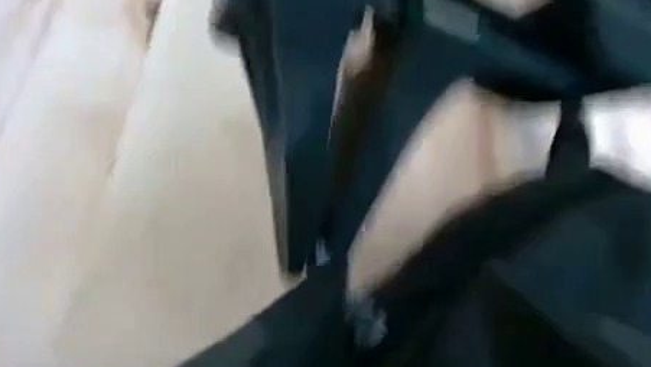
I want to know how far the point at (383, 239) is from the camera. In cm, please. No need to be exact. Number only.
24
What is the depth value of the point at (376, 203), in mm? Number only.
116
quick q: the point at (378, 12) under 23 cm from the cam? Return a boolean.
true
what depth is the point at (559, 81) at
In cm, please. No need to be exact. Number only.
13
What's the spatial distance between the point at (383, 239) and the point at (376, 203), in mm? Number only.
128
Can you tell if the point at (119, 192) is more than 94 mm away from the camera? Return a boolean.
true
